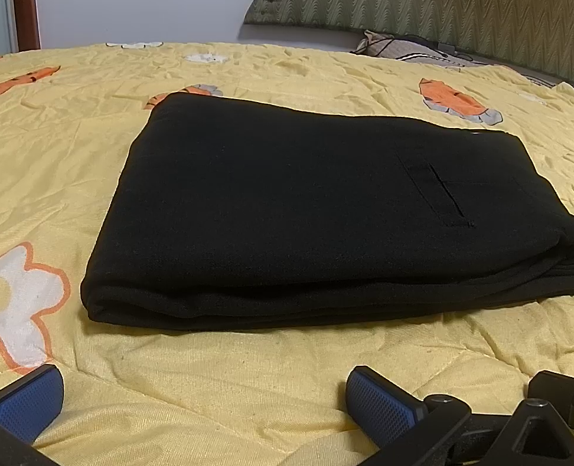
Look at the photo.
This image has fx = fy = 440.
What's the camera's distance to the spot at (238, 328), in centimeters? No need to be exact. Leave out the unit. 16
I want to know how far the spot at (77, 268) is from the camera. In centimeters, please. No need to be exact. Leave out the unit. 17
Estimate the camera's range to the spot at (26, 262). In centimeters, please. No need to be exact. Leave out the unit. 17
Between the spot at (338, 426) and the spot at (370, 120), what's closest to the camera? spot at (338, 426)
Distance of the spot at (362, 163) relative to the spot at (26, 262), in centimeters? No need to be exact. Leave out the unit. 18
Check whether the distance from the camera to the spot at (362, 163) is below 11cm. no
